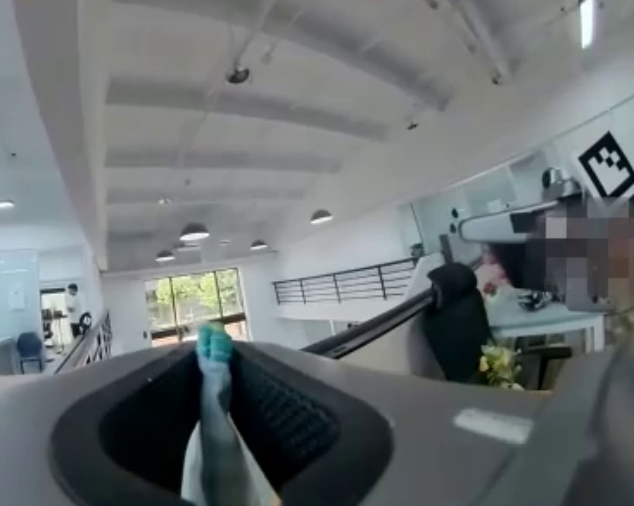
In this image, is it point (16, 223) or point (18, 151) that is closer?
point (18, 151)

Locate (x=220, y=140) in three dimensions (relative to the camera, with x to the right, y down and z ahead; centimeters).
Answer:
(-157.1, -194.5, 399.6)

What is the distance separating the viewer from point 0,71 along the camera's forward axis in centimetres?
89.6

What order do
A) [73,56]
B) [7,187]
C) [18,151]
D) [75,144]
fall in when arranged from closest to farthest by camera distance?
[73,56] → [75,144] → [18,151] → [7,187]

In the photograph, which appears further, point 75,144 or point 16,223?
point 16,223

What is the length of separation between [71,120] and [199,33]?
195.4cm

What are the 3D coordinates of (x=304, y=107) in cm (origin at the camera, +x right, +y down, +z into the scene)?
(-7.5, -233.3, 393.4)

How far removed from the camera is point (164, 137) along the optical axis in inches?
130.09

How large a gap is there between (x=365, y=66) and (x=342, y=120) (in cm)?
169.6

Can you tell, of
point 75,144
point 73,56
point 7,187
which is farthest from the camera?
point 7,187

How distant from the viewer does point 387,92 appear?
412.2 centimetres

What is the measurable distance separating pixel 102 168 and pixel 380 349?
4.62m

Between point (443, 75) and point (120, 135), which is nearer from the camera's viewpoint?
point (120, 135)

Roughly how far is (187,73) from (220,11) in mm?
991

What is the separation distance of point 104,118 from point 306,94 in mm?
2976

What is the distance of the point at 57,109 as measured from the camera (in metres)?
0.64

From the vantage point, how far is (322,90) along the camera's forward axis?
3613mm

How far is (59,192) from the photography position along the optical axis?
3.14m

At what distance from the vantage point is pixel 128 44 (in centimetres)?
158.5

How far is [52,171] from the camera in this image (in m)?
2.73

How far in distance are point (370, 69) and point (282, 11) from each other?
1.53m

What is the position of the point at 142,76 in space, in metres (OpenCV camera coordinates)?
(-1.834, -2.027, 2.072)

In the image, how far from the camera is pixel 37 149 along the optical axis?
7.026ft
